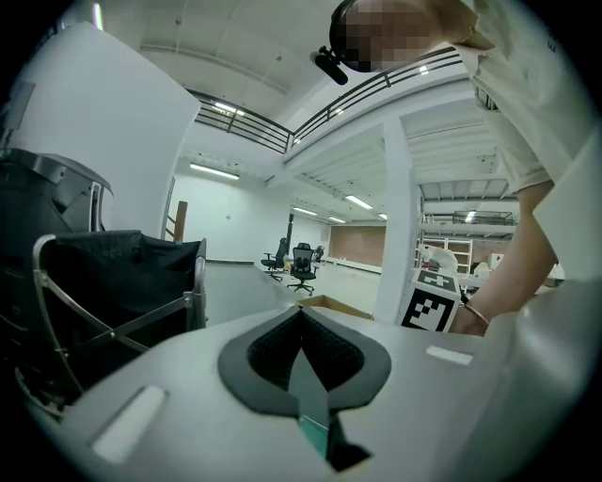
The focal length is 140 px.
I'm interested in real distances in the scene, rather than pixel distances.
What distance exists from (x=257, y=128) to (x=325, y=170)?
1.894m

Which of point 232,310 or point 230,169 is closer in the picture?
point 232,310

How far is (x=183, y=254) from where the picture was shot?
80.8 cm

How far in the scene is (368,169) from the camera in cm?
276.8

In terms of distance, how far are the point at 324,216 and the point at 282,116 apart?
156.62 inches

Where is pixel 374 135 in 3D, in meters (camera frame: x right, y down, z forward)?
(0.962, -1.350, 1.486)

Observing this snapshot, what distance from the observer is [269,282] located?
277.2cm

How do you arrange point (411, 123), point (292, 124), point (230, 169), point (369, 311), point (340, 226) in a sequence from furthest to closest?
point (340, 226)
point (292, 124)
point (230, 169)
point (369, 311)
point (411, 123)

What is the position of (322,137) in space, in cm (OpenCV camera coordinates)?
(35.6, -169.0, 207.8)

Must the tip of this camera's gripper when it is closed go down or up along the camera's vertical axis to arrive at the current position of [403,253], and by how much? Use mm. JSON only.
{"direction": "down", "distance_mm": 76}

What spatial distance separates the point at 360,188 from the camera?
3.796m

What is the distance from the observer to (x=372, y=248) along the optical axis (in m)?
4.811

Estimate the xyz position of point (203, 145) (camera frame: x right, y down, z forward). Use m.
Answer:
(-1.848, -1.778, 2.106)

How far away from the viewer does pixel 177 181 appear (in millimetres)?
2700

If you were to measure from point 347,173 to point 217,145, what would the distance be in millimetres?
2889

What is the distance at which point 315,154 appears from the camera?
87.72 inches

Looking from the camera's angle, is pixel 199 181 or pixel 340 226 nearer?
pixel 199 181

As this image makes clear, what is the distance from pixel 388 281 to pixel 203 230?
3.912 meters

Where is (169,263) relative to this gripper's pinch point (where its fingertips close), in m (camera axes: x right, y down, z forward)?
(-0.845, 0.103, 0.602)

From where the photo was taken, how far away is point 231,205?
3613mm

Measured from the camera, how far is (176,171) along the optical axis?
2648 millimetres

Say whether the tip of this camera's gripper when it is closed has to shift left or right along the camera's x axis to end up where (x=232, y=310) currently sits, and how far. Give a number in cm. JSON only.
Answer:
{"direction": "left", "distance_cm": 77.9}

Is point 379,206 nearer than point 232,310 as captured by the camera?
No

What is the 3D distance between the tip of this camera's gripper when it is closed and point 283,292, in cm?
243.4

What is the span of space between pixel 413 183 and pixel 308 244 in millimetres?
2734

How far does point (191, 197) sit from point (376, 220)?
5.884 metres

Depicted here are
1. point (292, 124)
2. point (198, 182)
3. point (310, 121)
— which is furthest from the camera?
point (292, 124)
